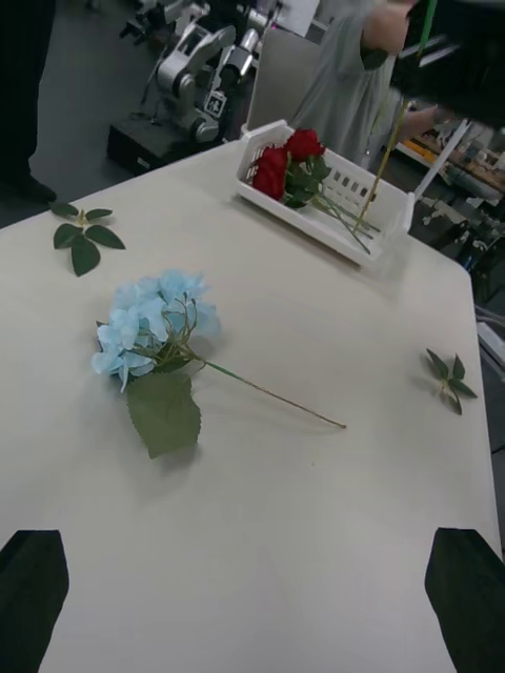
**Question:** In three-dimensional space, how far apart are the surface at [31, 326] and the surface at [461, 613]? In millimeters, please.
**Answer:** about 453 millimeters

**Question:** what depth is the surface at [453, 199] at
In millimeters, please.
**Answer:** about 4211 millimeters

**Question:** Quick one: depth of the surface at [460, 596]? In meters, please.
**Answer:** about 0.10 meters

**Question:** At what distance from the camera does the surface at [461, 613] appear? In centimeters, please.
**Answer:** about 9 centimeters

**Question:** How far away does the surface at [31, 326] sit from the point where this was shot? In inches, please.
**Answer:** about 17 inches

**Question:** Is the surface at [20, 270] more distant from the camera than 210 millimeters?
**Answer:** yes

